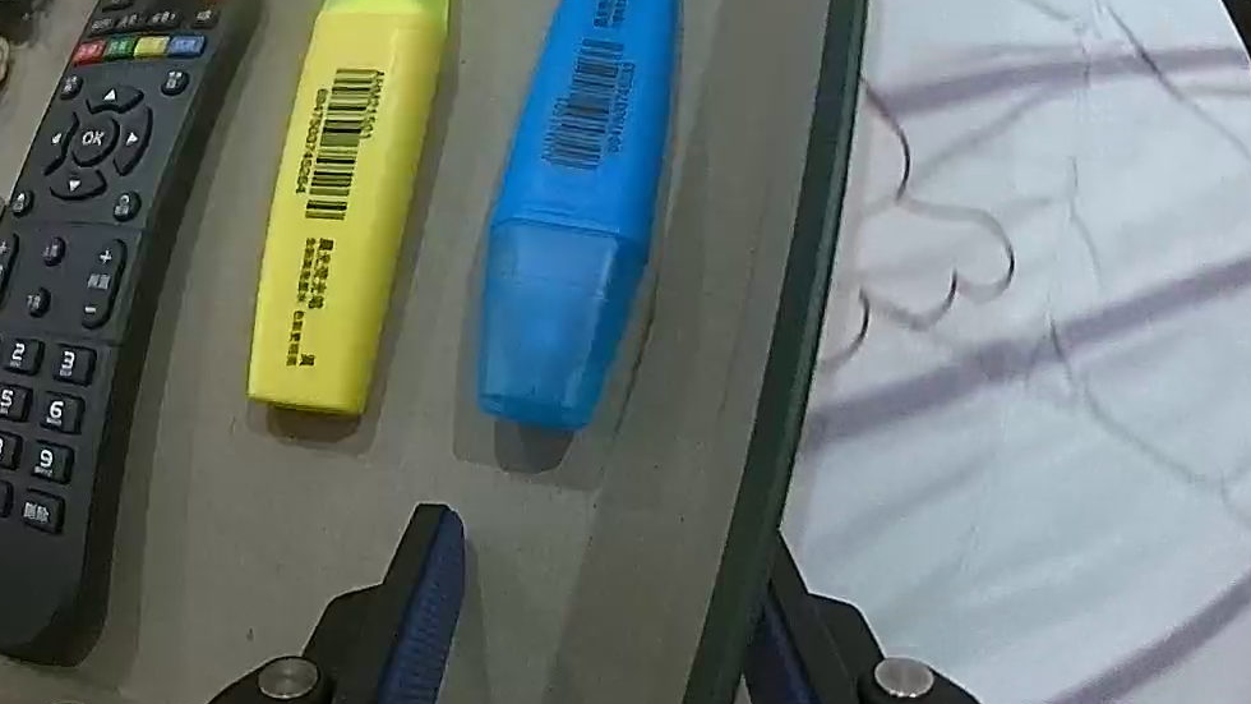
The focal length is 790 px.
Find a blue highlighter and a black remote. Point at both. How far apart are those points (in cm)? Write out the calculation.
Blue highlighter: at (571, 225), depth ≈ 12.2 cm
Black remote: at (38, 397), depth ≈ 11.7 cm
Difference in the image plane ≈ 10.0 cm
Depth difference = 12.2 - 11.7 = 0.5 cm
Straight-line distance = √(difference in the image plane² + depth difference²) = √(10.0² + 0.5²) = 10.0 cm
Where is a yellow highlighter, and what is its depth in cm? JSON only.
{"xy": [379, 35], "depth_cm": 13.3}
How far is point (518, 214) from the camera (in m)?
0.12
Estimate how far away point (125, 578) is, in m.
0.12
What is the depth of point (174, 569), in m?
0.12
